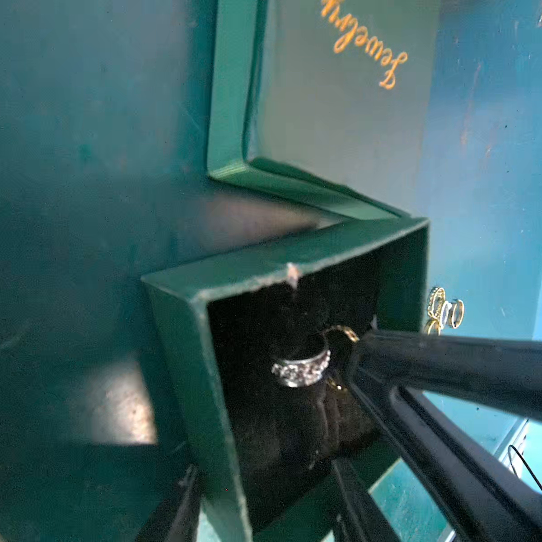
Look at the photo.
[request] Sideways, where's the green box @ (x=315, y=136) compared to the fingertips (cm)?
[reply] 1.2 centimetres right
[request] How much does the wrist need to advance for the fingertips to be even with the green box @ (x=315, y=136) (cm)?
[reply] ~2.3 centimetres
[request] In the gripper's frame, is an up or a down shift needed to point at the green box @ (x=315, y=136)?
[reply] up
